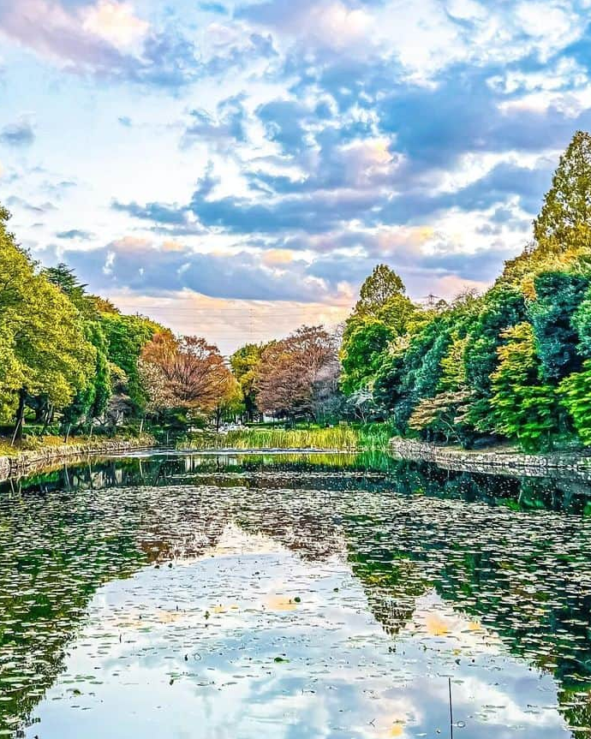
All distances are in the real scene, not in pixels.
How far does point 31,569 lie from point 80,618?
161 inches

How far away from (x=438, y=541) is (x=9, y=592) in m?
9.90

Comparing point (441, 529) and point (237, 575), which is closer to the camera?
point (237, 575)

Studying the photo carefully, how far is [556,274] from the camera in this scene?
4213 centimetres

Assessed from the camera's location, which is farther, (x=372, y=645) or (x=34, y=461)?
(x=34, y=461)

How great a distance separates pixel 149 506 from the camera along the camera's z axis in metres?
27.9

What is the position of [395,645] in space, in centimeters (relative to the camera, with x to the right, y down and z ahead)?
(130, 360, 1148)

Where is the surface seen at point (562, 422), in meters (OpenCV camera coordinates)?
(13.55, 2.72, 45.38)

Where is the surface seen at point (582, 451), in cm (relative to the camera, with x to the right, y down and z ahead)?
(1389, 400, 4322)

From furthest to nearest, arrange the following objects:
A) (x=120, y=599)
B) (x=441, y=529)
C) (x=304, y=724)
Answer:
(x=441, y=529) > (x=120, y=599) > (x=304, y=724)

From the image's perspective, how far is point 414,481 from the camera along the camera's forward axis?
38.7 meters

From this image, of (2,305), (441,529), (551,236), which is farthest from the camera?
(551,236)

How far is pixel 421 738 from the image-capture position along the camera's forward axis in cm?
823

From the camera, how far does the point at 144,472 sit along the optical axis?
45.6 m

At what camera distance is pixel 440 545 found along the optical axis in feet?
64.2

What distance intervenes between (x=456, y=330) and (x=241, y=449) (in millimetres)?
20341

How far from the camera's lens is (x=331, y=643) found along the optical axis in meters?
11.6

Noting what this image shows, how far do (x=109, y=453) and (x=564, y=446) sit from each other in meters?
35.8

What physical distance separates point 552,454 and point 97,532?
29.4 metres

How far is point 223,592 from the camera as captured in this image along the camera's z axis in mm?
14750

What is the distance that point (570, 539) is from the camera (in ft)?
65.5

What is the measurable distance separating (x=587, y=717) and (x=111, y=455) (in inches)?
2270

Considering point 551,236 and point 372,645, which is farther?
point 551,236
